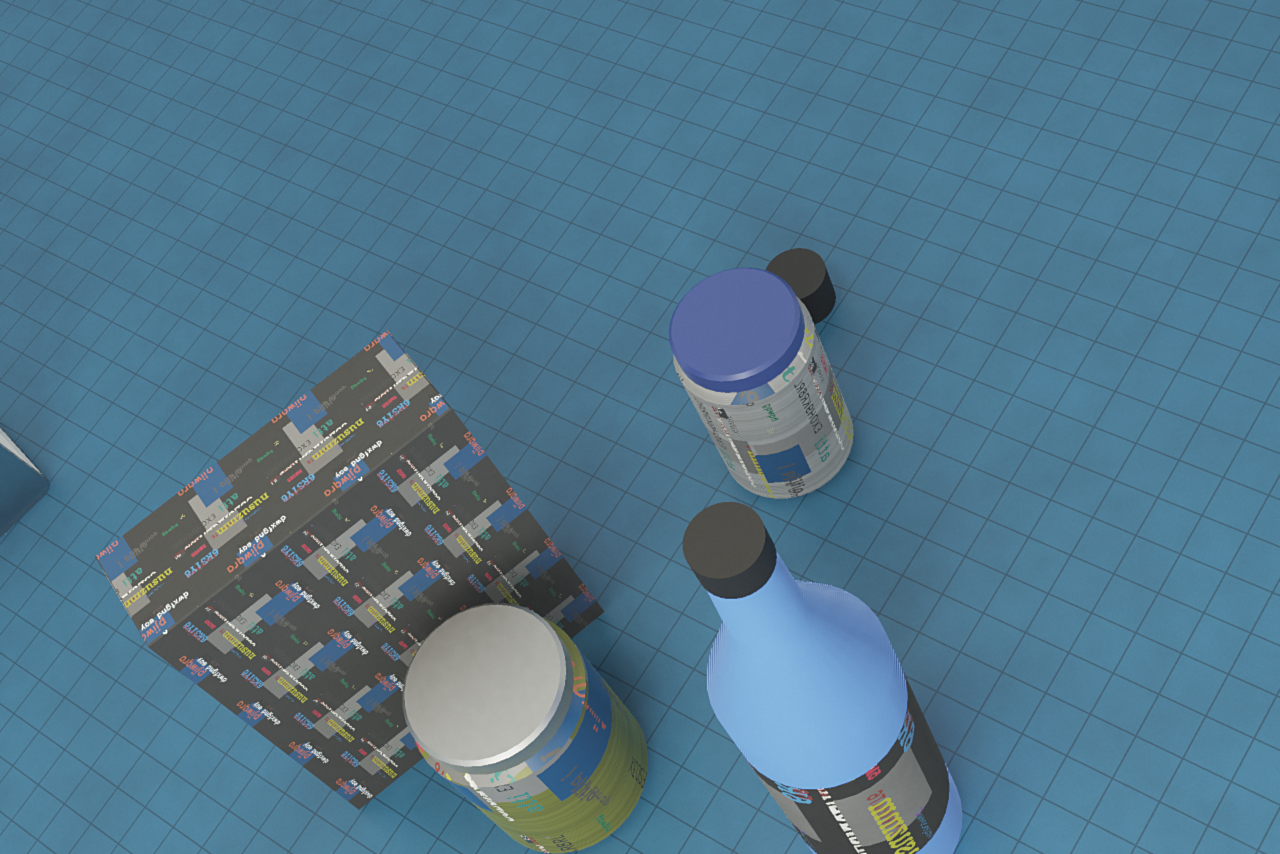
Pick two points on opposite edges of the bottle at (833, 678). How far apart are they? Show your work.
Real span ≈ 7.3 cm
Edges: (725, 728), (893, 651)
Span in pixels = √((893 - 725)² + (728 - 651)²) = 185 px
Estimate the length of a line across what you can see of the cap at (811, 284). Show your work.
Real span ≈ 4.2 cm
Edges: (783, 252), (832, 307)
Span in pixels = √((832 - 783)² + (307 - 252)²) = 74 px
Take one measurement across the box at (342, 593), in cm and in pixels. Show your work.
Real span ≈ 16.7 cm
Edges: (211, 695), (498, 472)
Span in pixels = √((498 - 211)² + (695 - 472)²) = 363 px
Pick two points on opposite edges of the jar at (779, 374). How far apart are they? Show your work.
Real span ≈ 7.0 cm
Edges: (699, 414), (824, 352)
Span in pixels = √((824 - 699)² + (414 - 352)²) = 140 px
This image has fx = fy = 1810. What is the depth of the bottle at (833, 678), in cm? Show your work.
Depth = focal length · real span / span in pixels = 1810 · 7.3 / 185 = 71.4 cm
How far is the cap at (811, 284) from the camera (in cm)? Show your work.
Depth = focal length · real span / span in pixels = 1810 · 4.2 / 74 = 102.7 cm
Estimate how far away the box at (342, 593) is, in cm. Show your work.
Depth = focal length · real span / span in pixels = 1810 · 16.7 / 363 = 83.3 cm
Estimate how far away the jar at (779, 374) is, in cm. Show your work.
Depth = focal length · real span / span in pixels = 1810 · 7.0 / 140 = 90.5 cm
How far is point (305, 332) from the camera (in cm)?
115.0
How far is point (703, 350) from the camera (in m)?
0.894
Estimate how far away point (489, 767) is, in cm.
81.9
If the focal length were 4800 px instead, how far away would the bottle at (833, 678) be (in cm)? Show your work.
Depth = focal length · real span / span in pixels = 4800 · 7.3 / 185 = 189.4 cm
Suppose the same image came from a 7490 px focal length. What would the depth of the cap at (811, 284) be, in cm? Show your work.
Depth = focal length · real span / span in pixels = 7490 · 4.2 / 74 = 425.1 cm
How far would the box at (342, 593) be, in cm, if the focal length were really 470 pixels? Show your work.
Depth = focal length · real span / span in pixels = 470 · 16.7 / 363 = 21.6 cm
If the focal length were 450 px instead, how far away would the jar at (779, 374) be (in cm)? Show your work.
Depth = focal length · real span / span in pixels = 450 · 7.0 / 140 = 22.5 cm
